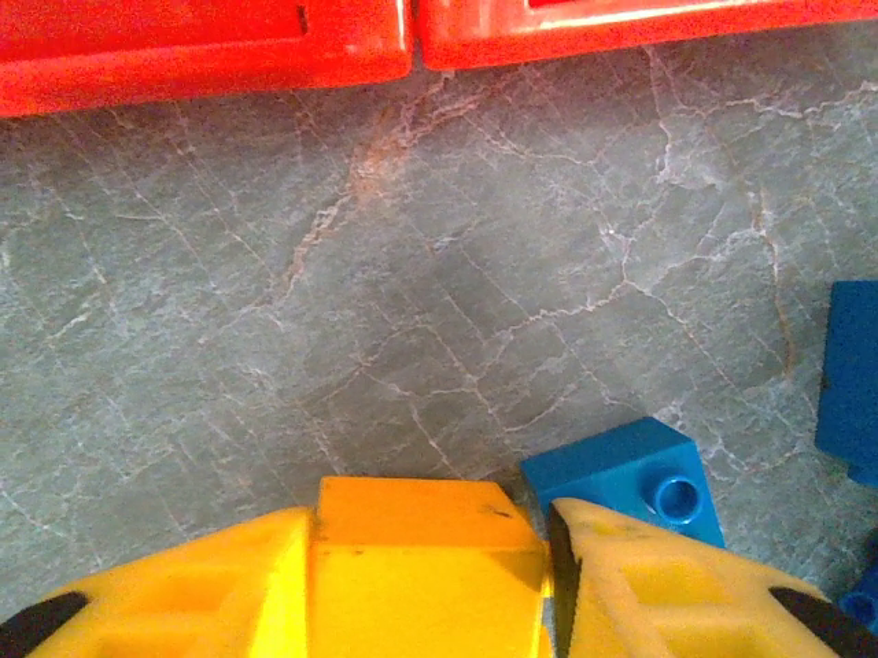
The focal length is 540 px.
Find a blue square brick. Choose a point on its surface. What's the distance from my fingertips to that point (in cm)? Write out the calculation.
Where the fingertips would meet: pixel (439, 529), depth ~ 9.4 cm
Blue square brick: pixel (848, 398), depth ~ 11.4 cm
Forward = object depth - fingertip depth = 11.4 - 9.4 = 2.0 cm
Right of the fingertips ~ 8.7 cm
Down from the fingertips ~ -2.0 cm
Straight-line distance = sqrt(forward**2 + right**2 + down**2) = sqrt(2.0**2 + 8.7**2 + (-2.0)**2) = 9.1 cm
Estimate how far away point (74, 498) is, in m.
0.12
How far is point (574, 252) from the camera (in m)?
0.12
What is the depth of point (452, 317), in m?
0.12
